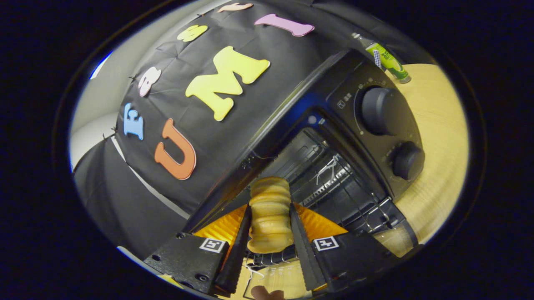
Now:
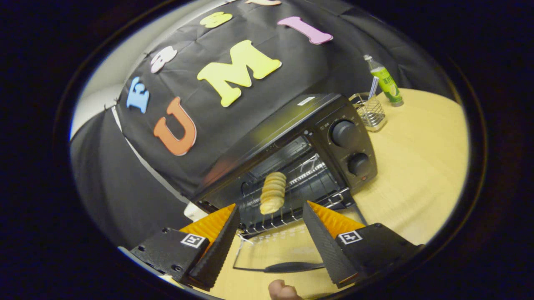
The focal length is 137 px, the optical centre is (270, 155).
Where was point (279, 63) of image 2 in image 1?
[267, 63]
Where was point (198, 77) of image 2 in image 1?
[187, 94]
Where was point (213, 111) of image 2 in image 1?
[208, 128]
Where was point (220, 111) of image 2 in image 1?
[215, 127]
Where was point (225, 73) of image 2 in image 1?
[213, 85]
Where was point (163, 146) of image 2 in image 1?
[166, 172]
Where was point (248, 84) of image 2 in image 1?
[239, 91]
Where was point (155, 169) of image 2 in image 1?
[163, 196]
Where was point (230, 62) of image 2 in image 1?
[216, 72]
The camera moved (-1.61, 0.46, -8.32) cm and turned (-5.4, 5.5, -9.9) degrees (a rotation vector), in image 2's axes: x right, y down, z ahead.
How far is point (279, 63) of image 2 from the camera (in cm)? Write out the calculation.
Same point in image 1: (267, 63)
Lens distortion: too large to triangulate
Estimated depth ≈ 46.4 cm
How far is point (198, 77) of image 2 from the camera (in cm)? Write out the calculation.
Same point in image 1: (187, 94)
Lens distortion: too large to triangulate
Estimated depth ≈ 53.8 cm
